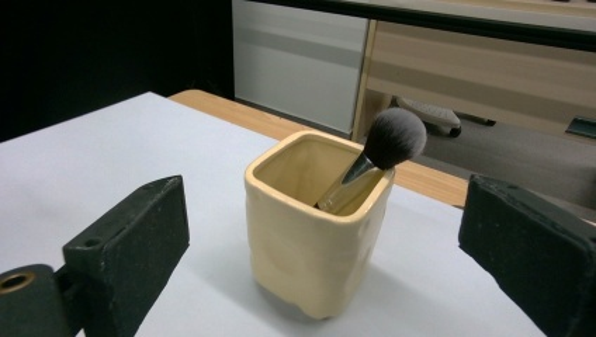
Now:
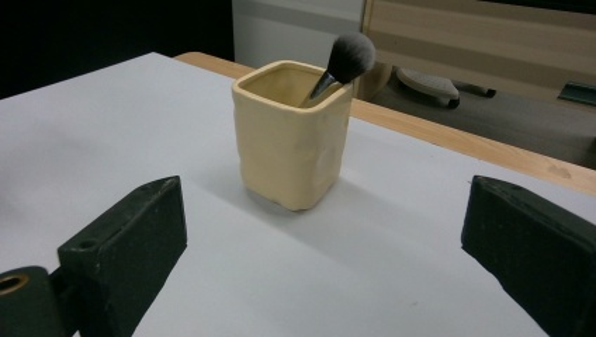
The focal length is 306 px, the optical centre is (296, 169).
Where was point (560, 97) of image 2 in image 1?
[567, 131]
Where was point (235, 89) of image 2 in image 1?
[249, 179]
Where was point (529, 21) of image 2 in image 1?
[534, 56]
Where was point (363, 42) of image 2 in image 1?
[415, 126]
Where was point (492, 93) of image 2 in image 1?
[493, 122]
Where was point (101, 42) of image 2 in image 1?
[97, 70]
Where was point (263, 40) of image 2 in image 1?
[263, 67]
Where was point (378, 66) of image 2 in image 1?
[378, 96]
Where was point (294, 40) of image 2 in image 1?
[294, 68]
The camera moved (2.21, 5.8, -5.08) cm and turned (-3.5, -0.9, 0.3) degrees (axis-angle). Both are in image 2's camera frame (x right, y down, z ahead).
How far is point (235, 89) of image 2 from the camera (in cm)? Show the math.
Same point in image 1: (249, 179)
Lens distortion: small
With the camera's turn undone = (249, 179) rotated by (3.5, 0.9, -0.3) degrees = (254, 161)
Shift in y = 161 - 89 = 72 px
Pixels from centre = 161 - 169 = -8 px
Depth = (focal length × move down - pixels from centre × move ahead) / shift = (306 × 5.8 - (-8) × (-5.08)) / 72 = (1774.8 - 40.64) / 72 = 1734.16 / 72 = 24.1 cm
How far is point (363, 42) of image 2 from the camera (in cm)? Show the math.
Same point in image 1: (415, 126)
Lens distortion: small
With the camera's turn undone = (415, 126) rotated by (3.5, 0.9, -0.3) degrees = (422, 106)
Shift in y = 106 - 42 = 64 px
Pixels from centre = 106 - 169 = -63 px
Depth = (focal length × move down - pixels from centre × move ahead) / shift = (306 × 5.8 - (-63) × (-5.08)) / 64 = (1774.8 - 320.04) / 64 = 1454.76 / 64 = 22.7 cm
